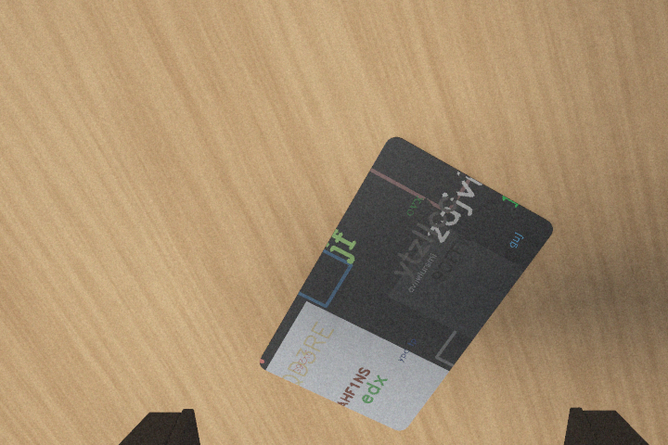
- With respect to the gripper, is the point at (8, 442) located on the left or on the right?
= left
- What's the range from the camera to the card, in inches? No need to be exact. Leave out the unit.
= 6
- Horizontal and vertical move so the jaws point at the point at (383, 43), in inches? No need to be exact.
= right: 0; up: 3
- Shift the hand to face the point at (298, 1): how much over and up or down, in inches? No need to be exact.
= left: 1; up: 3
- Quick check: fingertips to the point at (8, 442), along the approach axis, how far, in inches? No need to be exact. Leave out the unit.
= 2
